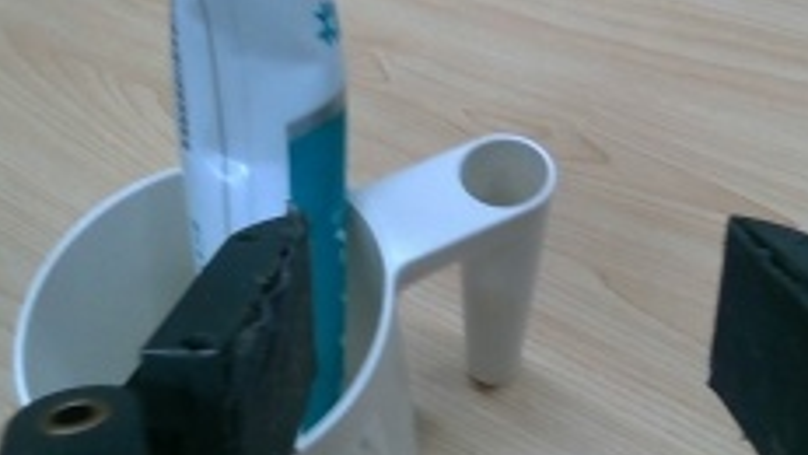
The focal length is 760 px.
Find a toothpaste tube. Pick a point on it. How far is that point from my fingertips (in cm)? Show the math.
Where the fingertips would meet: pixel (510, 264), depth ≈ 11.2 cm
Toothpaste tube: pixel (257, 54), depth ≈ 14.0 cm
Forward = object depth - fingertip depth = 14.0 - 11.2 = 2.8 cm
Right of the fingertips ≈ -4.4 cm
Down from the fingertips ≈ -3.7 cm
Straight-line distance = sqrt(forward^2 + right^2 + down^2) = sqrt(2.8^2 + (-4.4)^2 + (-3.7)^2) = 6.4 cm
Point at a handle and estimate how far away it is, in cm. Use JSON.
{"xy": [459, 211], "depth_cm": 16.0}
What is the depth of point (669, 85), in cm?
31.5
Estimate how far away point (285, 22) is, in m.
0.137
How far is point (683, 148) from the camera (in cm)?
29.5
